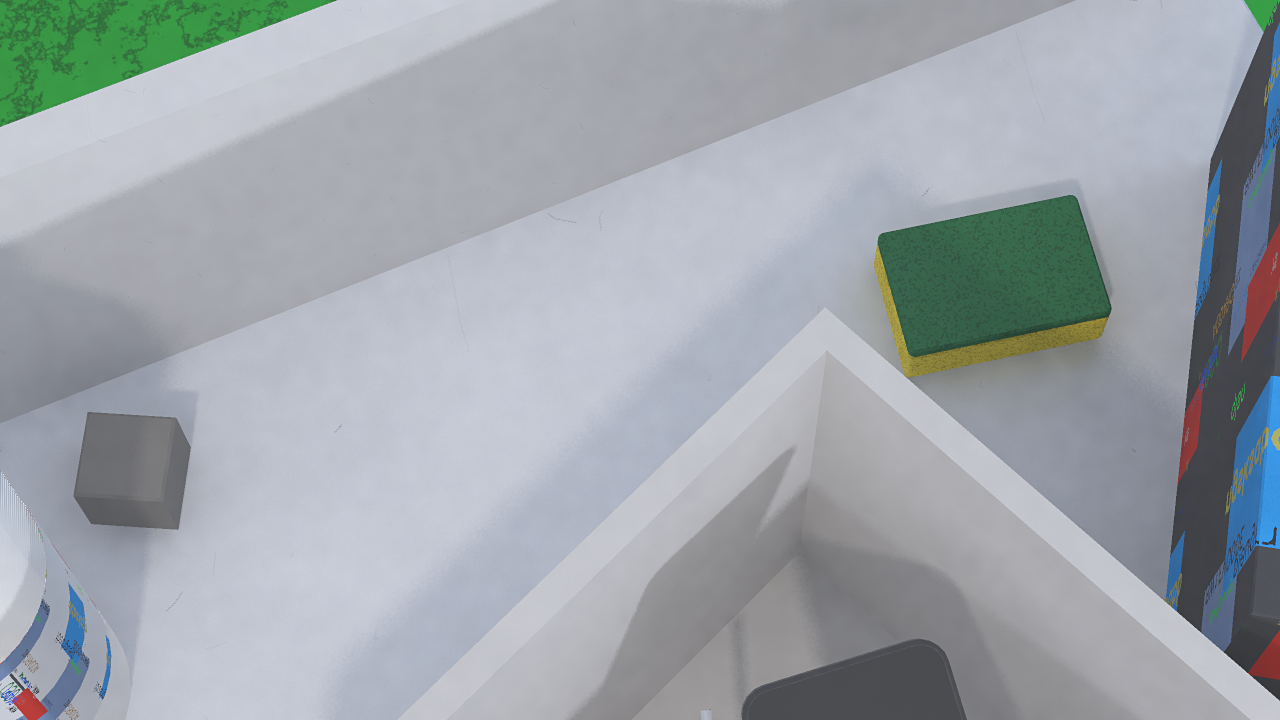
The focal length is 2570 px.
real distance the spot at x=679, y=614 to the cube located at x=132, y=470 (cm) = 24.3
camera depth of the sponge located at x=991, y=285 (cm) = 109.7
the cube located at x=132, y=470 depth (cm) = 106.1
